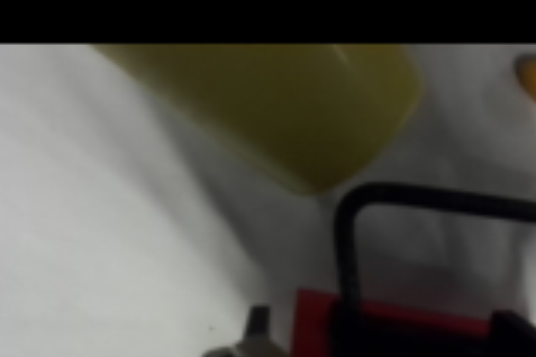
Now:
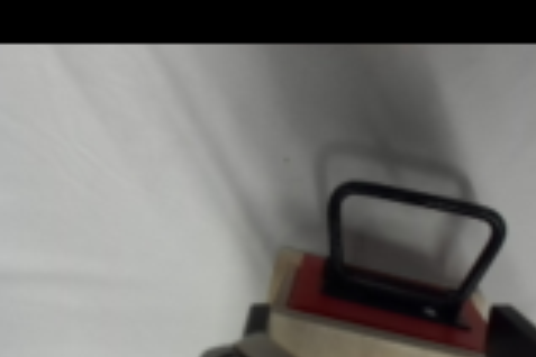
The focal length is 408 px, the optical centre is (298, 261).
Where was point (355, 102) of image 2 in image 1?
[299, 263]
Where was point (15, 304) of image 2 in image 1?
out of view
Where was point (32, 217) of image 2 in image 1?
out of view
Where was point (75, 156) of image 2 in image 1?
out of view
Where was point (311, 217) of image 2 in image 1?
out of view
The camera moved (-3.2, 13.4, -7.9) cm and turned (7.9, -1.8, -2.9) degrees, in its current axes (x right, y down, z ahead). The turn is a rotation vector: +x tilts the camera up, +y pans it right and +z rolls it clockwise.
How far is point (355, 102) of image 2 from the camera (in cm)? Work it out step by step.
Match in image 1: (299, 263)
Lens distortion: small
Corrected for the turn = (299, 263) rotated by (-7.9, 1.8, 2.9) degrees = (310, 320)
Shift in y = 320 - 102 = 218 px
Pixels from centre = 320 - 261 = 59 px
Depth = (focal length * move down - pixels from centre * move ahead) / shift = (408 * 13.4 - 59 * (-7.9)) / 218 = (5467.2 - (-466.1)) / 218 = 5933.3 / 218 = 27.2 cm
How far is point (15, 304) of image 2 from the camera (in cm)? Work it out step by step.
Match in image 1: out of view, so can't triangulate
Depth ~ 35.1 cm
